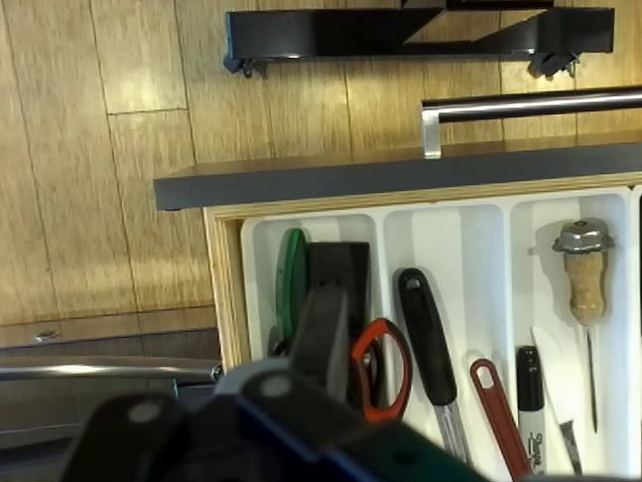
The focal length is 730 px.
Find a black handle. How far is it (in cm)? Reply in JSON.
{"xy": [421, 315], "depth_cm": 56.8}
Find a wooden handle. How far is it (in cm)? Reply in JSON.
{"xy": [583, 265], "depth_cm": 55.1}
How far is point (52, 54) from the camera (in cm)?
127.1
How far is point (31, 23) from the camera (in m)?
1.257
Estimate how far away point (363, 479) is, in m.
0.088
